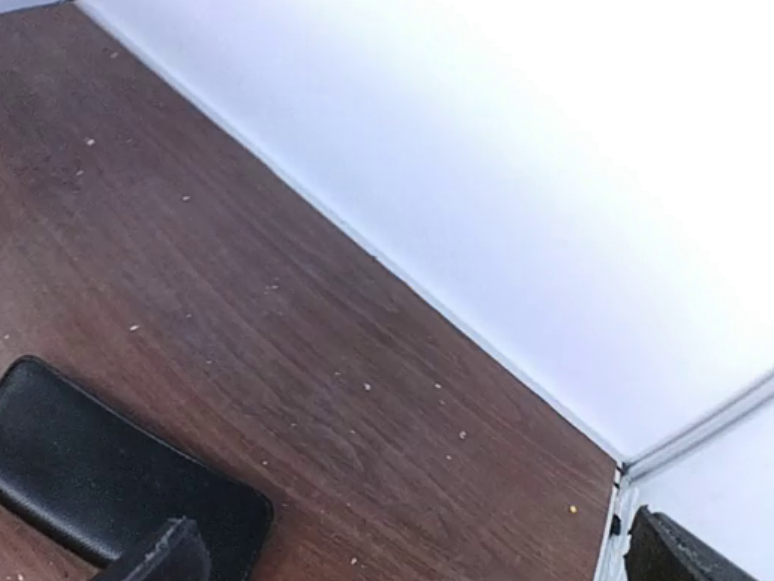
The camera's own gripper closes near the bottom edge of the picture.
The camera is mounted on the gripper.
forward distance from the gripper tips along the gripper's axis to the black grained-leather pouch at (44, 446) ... 5 in
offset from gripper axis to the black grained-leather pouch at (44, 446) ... 10 in left, 5 in down
